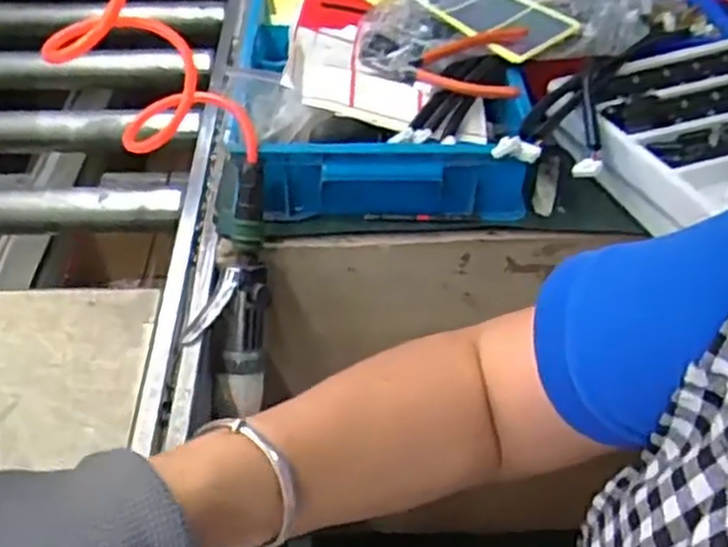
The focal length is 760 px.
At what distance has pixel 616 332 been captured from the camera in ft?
1.15

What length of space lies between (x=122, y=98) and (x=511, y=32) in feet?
1.82

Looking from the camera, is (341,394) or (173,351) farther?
(173,351)

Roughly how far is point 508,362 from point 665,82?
1.592 ft

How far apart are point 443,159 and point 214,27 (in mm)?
621

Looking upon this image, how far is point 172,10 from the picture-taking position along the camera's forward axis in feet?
3.63

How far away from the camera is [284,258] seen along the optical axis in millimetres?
683

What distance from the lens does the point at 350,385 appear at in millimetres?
361

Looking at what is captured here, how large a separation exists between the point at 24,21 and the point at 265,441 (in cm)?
100.2

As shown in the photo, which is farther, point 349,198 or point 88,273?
point 88,273

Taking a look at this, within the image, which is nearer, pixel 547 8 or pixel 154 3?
pixel 547 8

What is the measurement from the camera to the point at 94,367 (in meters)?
0.59

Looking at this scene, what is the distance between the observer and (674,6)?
3.032ft

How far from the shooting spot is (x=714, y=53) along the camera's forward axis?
816 millimetres

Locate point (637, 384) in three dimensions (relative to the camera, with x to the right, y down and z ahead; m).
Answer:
(0.119, 0.048, 0.339)

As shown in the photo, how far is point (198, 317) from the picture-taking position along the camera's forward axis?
622mm

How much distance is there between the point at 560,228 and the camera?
691 millimetres

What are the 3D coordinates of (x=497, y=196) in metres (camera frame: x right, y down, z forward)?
(0.119, -0.069, 0.685)

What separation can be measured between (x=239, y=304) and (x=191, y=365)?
0.07m

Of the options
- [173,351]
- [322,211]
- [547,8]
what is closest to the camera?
[173,351]

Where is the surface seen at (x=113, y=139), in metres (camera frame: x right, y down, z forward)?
(-0.299, -0.160, 0.891)

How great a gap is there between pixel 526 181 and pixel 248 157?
24.3 centimetres

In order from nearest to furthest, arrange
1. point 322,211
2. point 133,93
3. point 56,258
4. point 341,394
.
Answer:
point 341,394 < point 322,211 < point 133,93 < point 56,258
